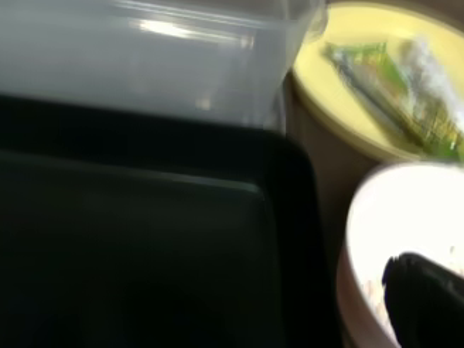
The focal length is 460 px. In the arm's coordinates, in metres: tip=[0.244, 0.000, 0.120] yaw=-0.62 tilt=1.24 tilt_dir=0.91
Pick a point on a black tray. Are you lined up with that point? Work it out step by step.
Black tray: at (123, 222)
Where the gripper would land if lowered vertically: below the image
Offset right in the image ≈ -0.011 m
Offset up in the image ≈ 0.091 m
Image right, in the arm's axes = (cos(yaw), sin(yaw)) = (cos(-0.62), sin(-0.62)) = (0.814, -0.581)
Image up, in the arm's axes = (-sin(yaw), cos(yaw)) = (0.581, 0.814)
Move = offset right × image right + offset up × image up = -0.011 × (0.814, -0.581) + 0.091 × (0.581, 0.814) = (0.044, 0.080) m
New position = tip + move = (0.244, 0.000) + (0.044, 0.080) = (0.288, 0.080) m
Distance to move = √(0.044² + 0.080²) = 0.091 m
Lined up (within 0.02 m)? 0.091 ≥ 0.02, so no
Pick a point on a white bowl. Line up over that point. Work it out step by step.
White bowl: at (432, 208)
Where the gripper would land if lowered vertically: below the image
Offset right in the image ≈ 0.159 m
Offset up in the image ≈ 0.101 m
Image right, in the arm's axes = (cos(yaw), sin(yaw)) = (cos(-0.62), sin(-0.62)) = (0.814, -0.581)
Image up, in the arm's axes = (-sin(yaw), cos(yaw)) = (0.581, 0.814)
Move = offset right × image right + offset up × image up = 0.159 × (0.814, -0.581) + 0.101 × (0.581, 0.814) = (0.188, -0.010) m
New position = tip + move = (0.244, 0.000) + (0.188, -0.010) = (0.432, -0.010) m
Distance to move = √(0.188² + (-0.010)²) = 0.188 m
Lined up to begin with (within 0.02 m)? 0.188 ≥ 0.02, so no
